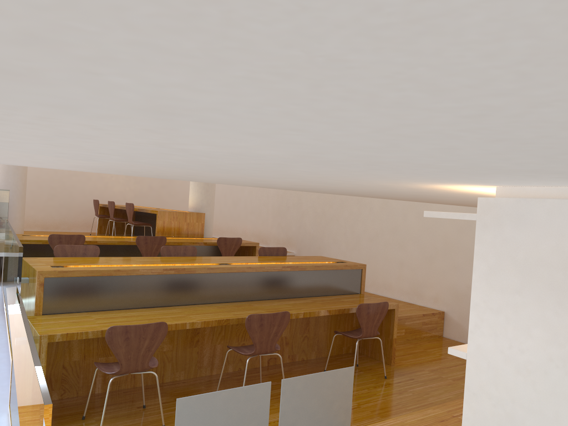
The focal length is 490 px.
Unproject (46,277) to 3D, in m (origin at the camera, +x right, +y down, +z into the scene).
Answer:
(-1.67, 0.45, 3.45)

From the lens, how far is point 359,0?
19 cm

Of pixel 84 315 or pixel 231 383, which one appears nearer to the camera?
pixel 84 315

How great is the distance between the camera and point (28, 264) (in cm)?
373

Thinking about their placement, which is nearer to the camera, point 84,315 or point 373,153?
point 373,153

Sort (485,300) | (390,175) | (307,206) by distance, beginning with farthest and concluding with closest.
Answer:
(307,206) → (485,300) → (390,175)

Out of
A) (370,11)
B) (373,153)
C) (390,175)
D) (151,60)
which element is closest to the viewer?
(370,11)

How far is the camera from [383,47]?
24cm

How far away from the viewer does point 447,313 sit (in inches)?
238

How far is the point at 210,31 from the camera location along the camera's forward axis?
9.1 inches

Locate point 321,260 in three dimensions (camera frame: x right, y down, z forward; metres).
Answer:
(0.41, 0.52, 5.36)

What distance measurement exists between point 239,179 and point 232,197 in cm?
898

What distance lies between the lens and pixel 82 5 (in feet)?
0.69

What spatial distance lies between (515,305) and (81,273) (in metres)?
3.20

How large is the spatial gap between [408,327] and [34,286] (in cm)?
398

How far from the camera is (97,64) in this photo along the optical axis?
304mm

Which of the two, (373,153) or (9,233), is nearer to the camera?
(373,153)

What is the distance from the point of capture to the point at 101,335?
3.16 metres

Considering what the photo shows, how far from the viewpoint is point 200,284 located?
4.14m

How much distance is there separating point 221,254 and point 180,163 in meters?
6.75

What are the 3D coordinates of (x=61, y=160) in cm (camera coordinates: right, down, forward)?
(-56, -13, 125)

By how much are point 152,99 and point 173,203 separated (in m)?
11.0

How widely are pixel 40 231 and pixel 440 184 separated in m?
9.78
